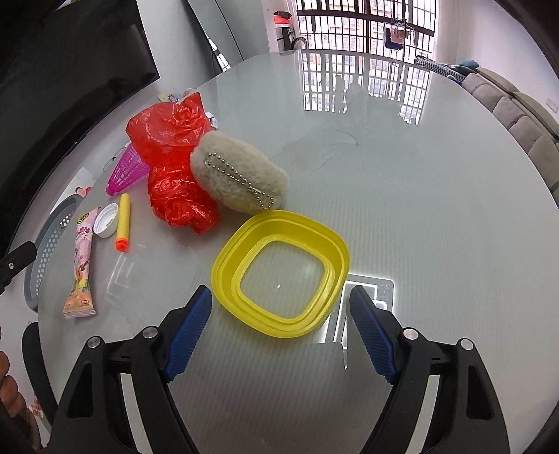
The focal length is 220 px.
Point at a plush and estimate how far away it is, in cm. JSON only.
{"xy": [241, 174], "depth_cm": 11.4}
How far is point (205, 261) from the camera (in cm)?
14.3
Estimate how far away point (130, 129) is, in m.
0.125
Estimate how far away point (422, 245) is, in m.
0.132
